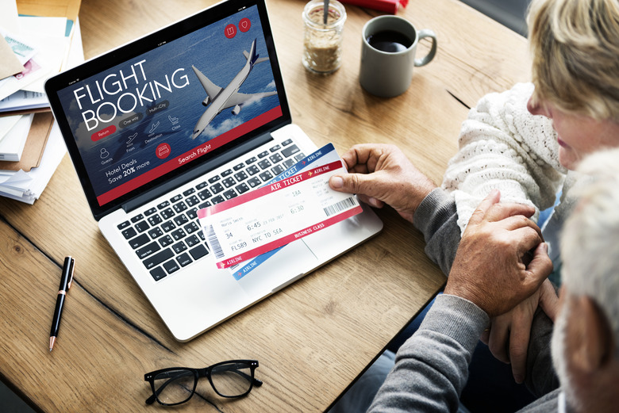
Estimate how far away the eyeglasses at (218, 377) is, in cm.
121.4
